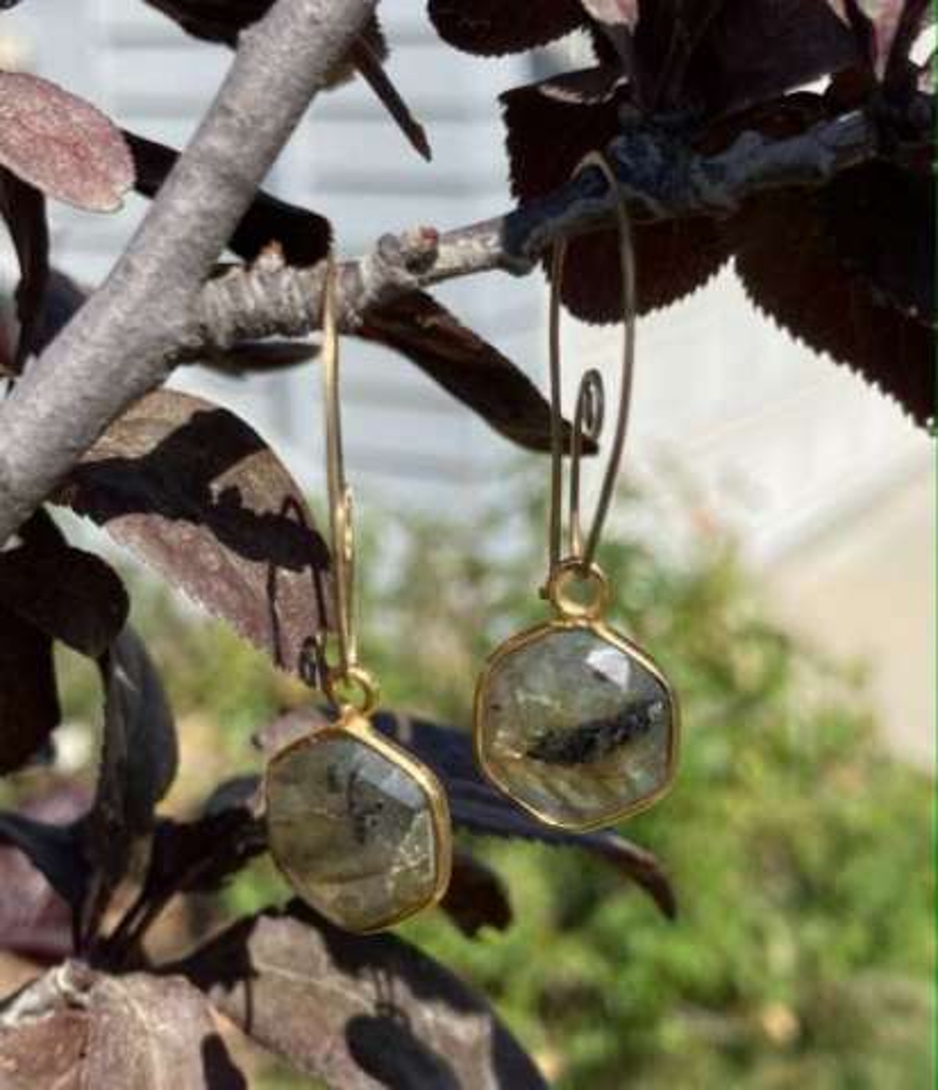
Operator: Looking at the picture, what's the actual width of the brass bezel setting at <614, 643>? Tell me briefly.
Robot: 1.3 centimeters wide.
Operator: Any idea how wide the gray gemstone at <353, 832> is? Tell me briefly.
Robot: My estimate is 1.3 centimeters.
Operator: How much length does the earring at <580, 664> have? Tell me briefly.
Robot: around 4.4 centimeters
